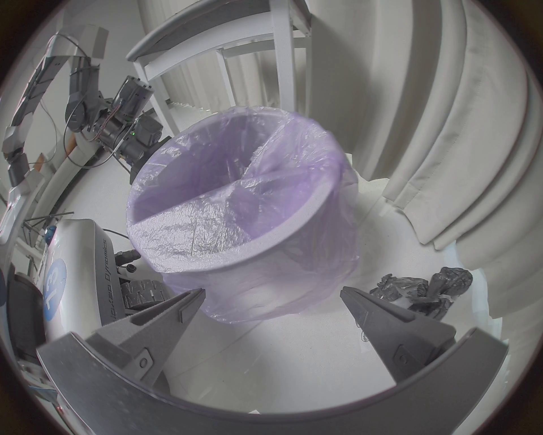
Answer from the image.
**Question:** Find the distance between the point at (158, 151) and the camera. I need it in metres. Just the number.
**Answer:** 0.168

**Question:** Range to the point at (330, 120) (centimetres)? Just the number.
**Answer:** 36.8

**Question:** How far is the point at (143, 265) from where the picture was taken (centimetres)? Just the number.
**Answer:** 33.1

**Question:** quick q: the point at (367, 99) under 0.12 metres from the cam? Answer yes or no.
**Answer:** No.

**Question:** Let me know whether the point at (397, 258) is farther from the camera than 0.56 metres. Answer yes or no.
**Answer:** No.

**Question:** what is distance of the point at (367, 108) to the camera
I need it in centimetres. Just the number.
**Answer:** 27.5

